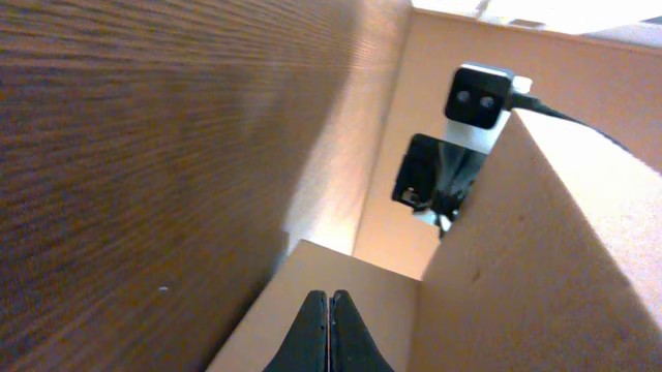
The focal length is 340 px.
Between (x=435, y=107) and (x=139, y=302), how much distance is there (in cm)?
78.7

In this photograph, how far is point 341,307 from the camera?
0.262ft

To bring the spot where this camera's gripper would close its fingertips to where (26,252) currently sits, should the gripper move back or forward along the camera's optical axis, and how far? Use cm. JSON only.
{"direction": "back", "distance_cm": 2.2}

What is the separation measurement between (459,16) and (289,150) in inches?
27.45

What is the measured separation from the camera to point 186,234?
13.1 centimetres

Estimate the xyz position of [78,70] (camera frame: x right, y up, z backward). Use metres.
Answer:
(-0.057, 0.026, -0.074)

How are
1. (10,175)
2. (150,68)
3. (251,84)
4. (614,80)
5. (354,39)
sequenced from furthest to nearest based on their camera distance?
(614,80) → (354,39) → (251,84) → (150,68) → (10,175)

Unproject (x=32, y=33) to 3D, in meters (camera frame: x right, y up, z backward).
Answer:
(-0.058, 0.030, -0.064)

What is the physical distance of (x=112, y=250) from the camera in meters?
0.097

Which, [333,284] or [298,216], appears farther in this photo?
[298,216]

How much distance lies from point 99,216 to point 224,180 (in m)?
0.061

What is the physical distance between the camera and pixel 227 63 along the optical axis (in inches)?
4.95

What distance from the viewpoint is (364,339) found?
0.214ft

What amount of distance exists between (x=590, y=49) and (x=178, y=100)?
34.52 inches

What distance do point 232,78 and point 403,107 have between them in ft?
2.407

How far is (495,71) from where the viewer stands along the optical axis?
0.242 m

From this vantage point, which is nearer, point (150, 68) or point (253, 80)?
point (150, 68)

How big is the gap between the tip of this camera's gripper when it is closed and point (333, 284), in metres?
0.116

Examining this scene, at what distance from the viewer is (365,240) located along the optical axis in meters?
0.951

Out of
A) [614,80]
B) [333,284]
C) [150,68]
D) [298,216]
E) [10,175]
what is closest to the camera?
[10,175]

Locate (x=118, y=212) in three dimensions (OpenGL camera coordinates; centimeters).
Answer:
(-6.1, -0.7, -9.5)

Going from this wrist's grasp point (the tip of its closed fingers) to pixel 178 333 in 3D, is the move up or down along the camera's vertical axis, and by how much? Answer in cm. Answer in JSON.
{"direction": "down", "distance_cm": 2.9}

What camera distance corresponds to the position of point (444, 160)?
0.761 feet

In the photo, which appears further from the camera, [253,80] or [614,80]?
[614,80]

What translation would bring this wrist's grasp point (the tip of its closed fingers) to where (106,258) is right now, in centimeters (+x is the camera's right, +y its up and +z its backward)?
(-6.4, 1.3, 0.0)

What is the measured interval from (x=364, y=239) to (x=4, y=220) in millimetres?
907

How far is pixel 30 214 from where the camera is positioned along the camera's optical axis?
7.2cm
